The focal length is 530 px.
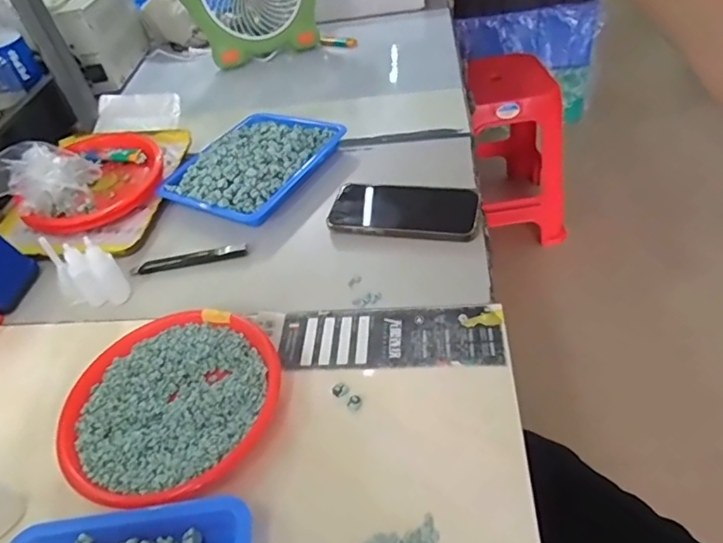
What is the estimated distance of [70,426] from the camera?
43.8 centimetres

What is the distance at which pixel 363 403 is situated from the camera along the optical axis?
44.0 centimetres

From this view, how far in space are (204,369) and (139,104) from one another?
0.55m

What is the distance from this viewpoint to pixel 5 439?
45.9cm

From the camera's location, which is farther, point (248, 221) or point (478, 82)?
point (478, 82)

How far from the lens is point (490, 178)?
6.645 feet

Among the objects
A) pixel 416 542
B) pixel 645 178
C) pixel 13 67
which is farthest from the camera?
pixel 645 178

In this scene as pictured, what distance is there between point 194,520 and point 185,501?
0.01 metres

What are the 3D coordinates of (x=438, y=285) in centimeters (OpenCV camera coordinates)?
(7.6, 1.4, 52.7)

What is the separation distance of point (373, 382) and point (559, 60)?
79.20 inches

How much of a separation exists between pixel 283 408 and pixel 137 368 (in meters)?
0.14

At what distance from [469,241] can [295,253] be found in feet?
0.62

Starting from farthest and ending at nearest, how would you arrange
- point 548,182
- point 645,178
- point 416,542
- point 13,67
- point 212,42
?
point 548,182 → point 645,178 → point 212,42 → point 13,67 → point 416,542

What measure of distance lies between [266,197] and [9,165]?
0.30 meters

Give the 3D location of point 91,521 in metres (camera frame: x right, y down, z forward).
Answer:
(-0.188, 0.174, 0.372)

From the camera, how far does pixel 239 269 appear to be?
58.3cm

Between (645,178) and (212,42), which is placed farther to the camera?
(645,178)

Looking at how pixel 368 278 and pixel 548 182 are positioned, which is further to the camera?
pixel 548 182

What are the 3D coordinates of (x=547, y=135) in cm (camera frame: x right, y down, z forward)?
(53.1, -38.8, 152.6)

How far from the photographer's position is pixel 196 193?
2.111ft

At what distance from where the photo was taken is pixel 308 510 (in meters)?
0.39

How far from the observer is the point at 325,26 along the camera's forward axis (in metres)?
1.13

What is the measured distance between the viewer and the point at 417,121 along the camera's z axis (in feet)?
2.64
